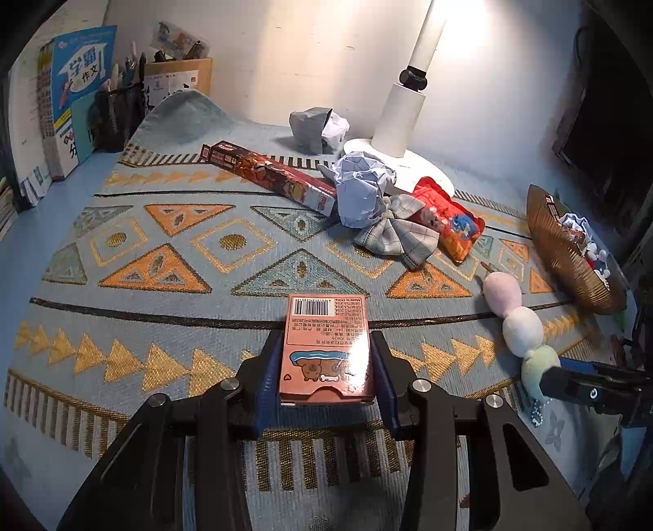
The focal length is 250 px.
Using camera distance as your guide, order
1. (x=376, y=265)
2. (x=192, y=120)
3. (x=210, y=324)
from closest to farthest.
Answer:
(x=210, y=324) → (x=376, y=265) → (x=192, y=120)

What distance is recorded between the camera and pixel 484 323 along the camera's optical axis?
0.172 m

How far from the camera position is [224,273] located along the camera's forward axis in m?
0.152

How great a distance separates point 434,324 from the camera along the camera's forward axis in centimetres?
16.2

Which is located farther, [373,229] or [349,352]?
[373,229]

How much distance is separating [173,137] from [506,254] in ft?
1.458

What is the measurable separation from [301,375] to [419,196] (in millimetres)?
207

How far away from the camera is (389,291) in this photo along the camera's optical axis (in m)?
0.172

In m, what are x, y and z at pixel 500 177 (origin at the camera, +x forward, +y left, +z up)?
(0.432, -0.398, 0.214)

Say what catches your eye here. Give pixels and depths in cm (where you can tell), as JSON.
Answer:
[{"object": "pink card box", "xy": [327, 347], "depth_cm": 10.9}, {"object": "plaid bow", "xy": [394, 235], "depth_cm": 19.2}, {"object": "rug", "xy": [163, 327], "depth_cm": 11.8}, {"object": "long red box", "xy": [269, 173], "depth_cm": 21.6}, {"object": "pen cup", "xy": [118, 110]}, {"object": "red snack bag", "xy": [446, 222], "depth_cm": 21.2}]

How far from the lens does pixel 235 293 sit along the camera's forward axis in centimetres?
14.5

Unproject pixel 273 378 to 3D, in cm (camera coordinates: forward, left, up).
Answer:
(9.3, 2.0, -4.2)

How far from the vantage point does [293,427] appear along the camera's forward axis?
0.103 m

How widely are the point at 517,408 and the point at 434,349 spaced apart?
91 millimetres

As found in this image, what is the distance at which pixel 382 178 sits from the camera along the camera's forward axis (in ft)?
0.565

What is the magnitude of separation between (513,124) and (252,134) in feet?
1.644

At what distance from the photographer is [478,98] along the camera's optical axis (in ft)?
0.995

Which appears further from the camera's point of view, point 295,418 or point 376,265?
point 376,265
